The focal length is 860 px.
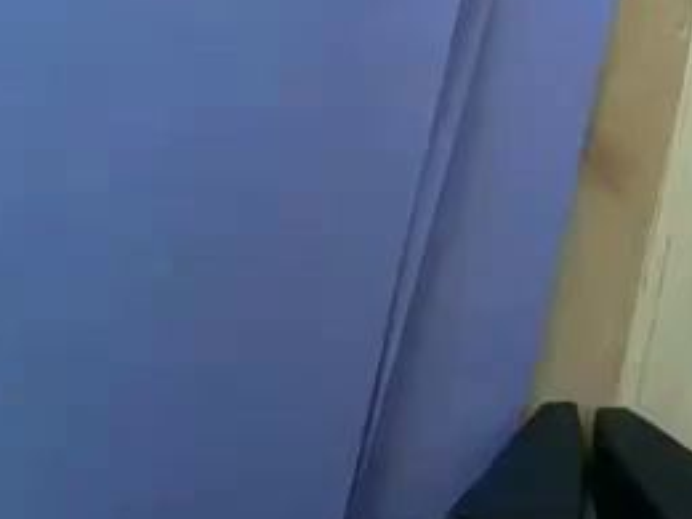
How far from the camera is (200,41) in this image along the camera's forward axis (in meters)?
0.10

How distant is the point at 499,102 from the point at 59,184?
0.05 metres

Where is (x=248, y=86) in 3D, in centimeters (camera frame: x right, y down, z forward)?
(-1.1, -2.0, 10.3)

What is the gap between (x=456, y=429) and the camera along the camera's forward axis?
10.1 centimetres

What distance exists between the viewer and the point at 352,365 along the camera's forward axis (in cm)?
10.0

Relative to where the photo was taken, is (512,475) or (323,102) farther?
(323,102)

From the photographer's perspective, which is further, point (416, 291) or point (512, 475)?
point (416, 291)

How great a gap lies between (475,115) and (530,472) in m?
0.05

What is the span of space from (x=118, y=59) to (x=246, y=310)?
0.101ft

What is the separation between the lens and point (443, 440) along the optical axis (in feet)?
0.33

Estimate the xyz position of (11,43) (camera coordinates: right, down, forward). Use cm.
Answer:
(-3.5, -2.3, 10.0)

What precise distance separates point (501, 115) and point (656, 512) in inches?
2.18

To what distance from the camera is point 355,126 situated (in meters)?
0.10

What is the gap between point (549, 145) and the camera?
0.11 metres

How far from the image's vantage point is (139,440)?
0.313ft

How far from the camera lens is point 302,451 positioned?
0.10 m

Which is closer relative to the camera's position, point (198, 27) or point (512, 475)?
point (512, 475)

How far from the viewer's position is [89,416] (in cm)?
9.5

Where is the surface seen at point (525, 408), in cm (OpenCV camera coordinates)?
(2.2, 1.8, 10.3)

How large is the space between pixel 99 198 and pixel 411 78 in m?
0.04
